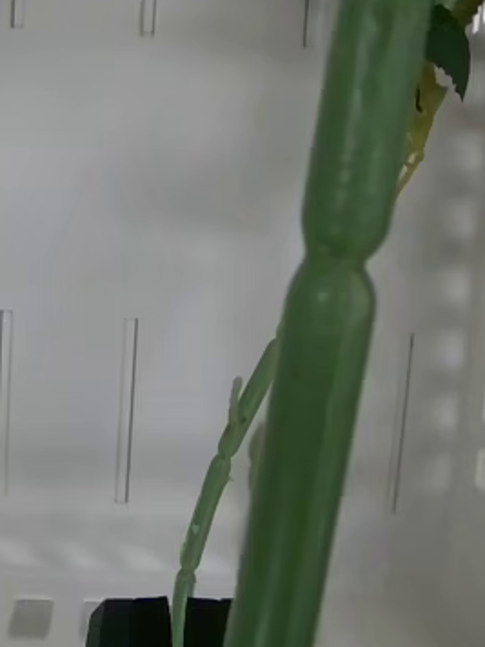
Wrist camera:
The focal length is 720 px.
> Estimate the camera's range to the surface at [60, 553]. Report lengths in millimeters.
283 millimeters, roughly.
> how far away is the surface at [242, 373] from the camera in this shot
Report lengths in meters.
The surface at [242, 373] sits about 0.280 meters away.
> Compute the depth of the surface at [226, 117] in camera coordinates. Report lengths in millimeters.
About 260 millimeters.
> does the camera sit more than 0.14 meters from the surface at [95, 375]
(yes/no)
yes
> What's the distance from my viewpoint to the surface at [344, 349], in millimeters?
Its depth is about 63 millimeters.
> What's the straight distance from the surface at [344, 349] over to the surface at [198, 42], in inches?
They're about 8.6 inches apart.
